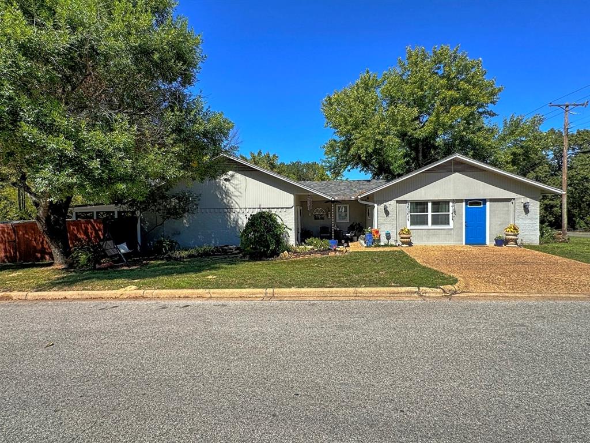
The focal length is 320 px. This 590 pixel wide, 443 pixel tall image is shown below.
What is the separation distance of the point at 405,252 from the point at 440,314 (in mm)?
7644

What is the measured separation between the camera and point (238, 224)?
48.4 ft

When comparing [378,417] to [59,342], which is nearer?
[378,417]

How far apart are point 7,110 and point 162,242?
8.04 meters

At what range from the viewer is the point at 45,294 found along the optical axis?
6.64 metres

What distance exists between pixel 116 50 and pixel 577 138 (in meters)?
48.5

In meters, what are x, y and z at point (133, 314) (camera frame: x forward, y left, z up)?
(5.40, 2.74, -1.57)

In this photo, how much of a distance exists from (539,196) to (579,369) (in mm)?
14362

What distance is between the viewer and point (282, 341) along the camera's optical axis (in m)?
4.10

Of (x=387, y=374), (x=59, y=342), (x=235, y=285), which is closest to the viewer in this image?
(x=387, y=374)

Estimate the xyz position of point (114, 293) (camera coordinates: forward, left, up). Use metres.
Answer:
(6.59, 3.74, -1.49)

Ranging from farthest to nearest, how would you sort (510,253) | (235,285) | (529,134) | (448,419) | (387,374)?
(529,134)
(510,253)
(235,285)
(387,374)
(448,419)

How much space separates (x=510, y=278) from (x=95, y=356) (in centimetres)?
822

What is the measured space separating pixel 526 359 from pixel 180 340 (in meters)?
4.14

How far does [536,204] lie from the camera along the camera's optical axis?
14477 millimetres

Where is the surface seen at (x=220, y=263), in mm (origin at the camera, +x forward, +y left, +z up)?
(10766, 2511, -1417)

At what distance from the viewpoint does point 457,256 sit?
37.0 ft

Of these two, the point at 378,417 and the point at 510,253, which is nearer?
the point at 378,417

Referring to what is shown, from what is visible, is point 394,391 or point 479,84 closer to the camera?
point 394,391

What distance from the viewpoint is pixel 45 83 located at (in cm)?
665

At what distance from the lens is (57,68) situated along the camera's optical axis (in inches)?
271

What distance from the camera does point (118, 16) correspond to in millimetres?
7125

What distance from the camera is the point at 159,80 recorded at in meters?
8.66
